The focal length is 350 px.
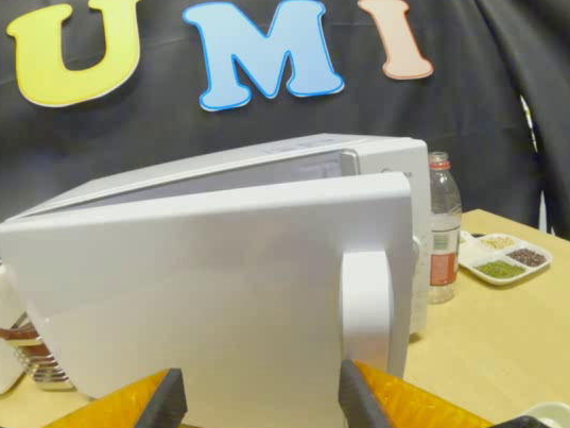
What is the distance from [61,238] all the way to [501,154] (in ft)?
3.62

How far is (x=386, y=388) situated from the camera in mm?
115

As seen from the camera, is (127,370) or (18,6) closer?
(127,370)

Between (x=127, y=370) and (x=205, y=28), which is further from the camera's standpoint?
(x=205, y=28)

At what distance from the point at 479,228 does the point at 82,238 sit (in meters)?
0.76

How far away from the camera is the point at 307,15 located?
0.74 m

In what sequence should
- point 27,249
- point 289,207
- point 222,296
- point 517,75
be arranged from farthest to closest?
point 517,75
point 27,249
point 222,296
point 289,207

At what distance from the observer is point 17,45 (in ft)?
1.67

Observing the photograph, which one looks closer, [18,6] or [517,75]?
[18,6]

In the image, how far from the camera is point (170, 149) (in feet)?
2.25

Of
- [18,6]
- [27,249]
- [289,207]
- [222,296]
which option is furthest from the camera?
[18,6]

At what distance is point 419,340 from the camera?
40.2 centimetres

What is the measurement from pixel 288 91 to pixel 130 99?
0.36m

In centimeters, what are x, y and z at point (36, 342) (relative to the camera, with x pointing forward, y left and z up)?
(31.9, 31.4, -18.8)

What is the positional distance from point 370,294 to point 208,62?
2.358ft

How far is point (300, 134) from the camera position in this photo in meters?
0.77

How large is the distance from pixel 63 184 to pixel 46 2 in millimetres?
547

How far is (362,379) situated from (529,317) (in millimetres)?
422

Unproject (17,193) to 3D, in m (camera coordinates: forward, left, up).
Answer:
(0.566, 0.574, 0.053)

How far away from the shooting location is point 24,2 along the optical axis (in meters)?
0.49

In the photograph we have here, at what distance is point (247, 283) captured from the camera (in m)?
0.18

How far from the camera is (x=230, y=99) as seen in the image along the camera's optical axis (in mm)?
710

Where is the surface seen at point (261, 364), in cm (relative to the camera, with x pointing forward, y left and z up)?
(20.3, 1.4, -11.3)
